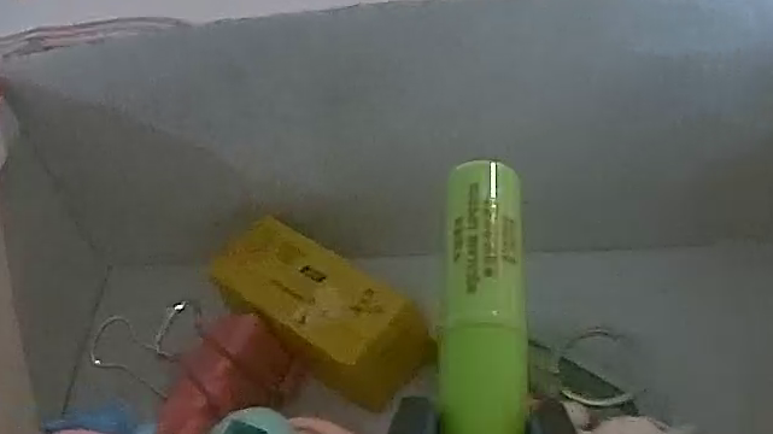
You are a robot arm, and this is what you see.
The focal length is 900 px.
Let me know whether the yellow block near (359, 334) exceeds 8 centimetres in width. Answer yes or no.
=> No
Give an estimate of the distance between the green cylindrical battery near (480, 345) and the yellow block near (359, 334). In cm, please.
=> About 14.0 centimetres
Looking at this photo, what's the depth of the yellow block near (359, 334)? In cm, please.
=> About 27.6 centimetres
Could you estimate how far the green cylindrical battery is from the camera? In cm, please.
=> About 14.2 centimetres
